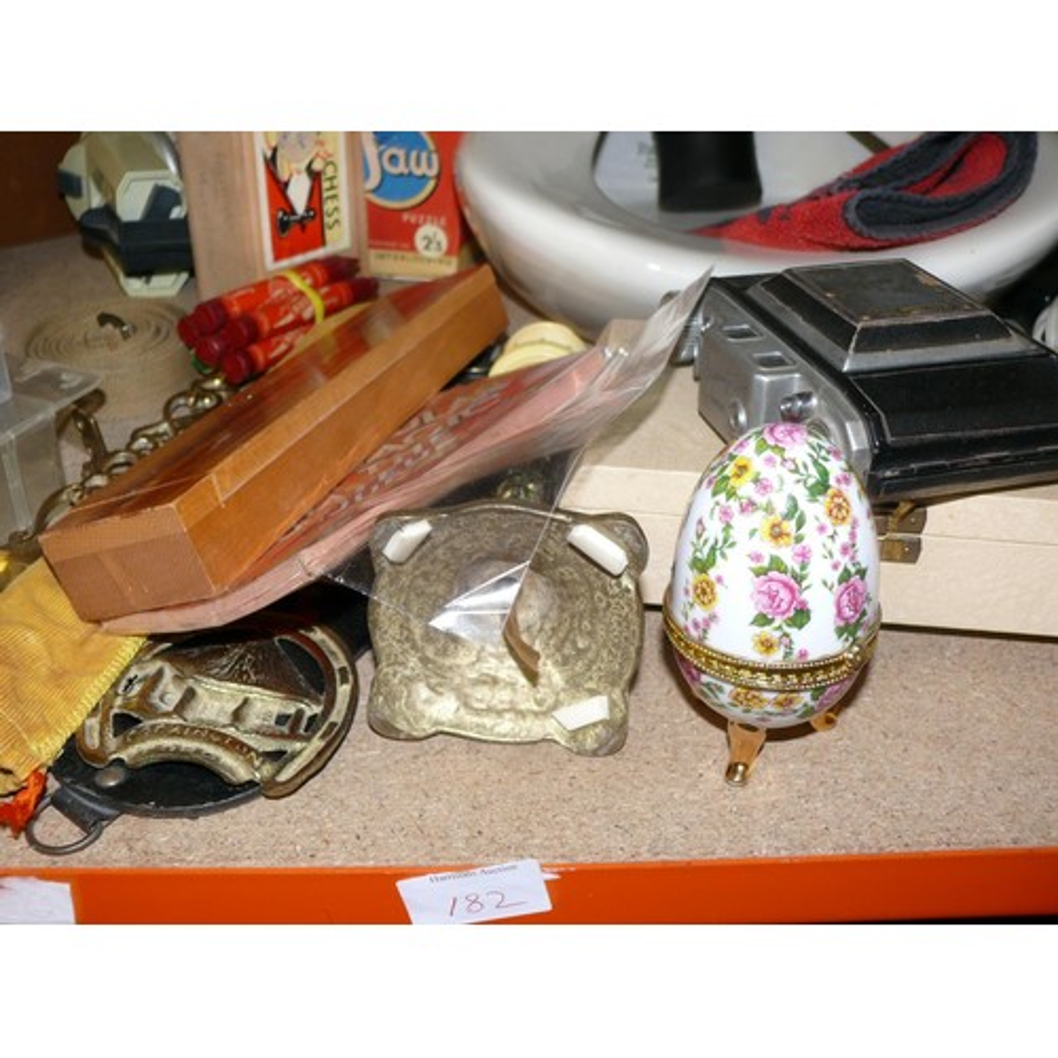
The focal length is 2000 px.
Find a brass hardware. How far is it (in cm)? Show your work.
Pixel: (900, 532)
Edges: (898, 561), (904, 500)
Apparent size = √((904 − 898)² + (561 − 500)²) = 61 px
Physical size ≈ 2.0 cm
Distance = focal length × physical size ÷ apparent size = 2000 × 2.0 ÷ 61 = 65.6 cm
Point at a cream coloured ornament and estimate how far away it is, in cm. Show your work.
Pixel: (775, 585)
Edges: (741, 783), (792, 424)
Apparent size = √((792 − 741)² + (783 − 424)²) = 363 px
Physical size ≈ 10.6 cm
Distance = focal length × physical size ÷ apparent size = 2000 × 10.6 ÷ 363 = 58.4 cm
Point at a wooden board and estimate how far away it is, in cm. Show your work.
Pixel: (269, 453)
Edges: (70, 597), (494, 284)
Apparent size = √((494 − 70)² + (597 − 284)²) = 527 px
Physical size ≈ 17.4 cm
Distance = focal length × physical size ÷ apparent size = 2000 × 17.4 ÷ 527 = 66.0 cm
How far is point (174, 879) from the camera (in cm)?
62.4
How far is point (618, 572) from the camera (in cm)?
62.6
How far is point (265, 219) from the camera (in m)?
0.843
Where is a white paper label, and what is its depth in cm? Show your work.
Pixel: (477, 894)
Edges: (405, 902), (546, 887)
Apparent size = √((546 − 405)² + (902 − 887)²) = 142 px
Physical size ≈ 4.5 cm
Distance = focal length × physical size ÷ apparent size = 2000 × 4.5 ÷ 142 = 63.4 cm
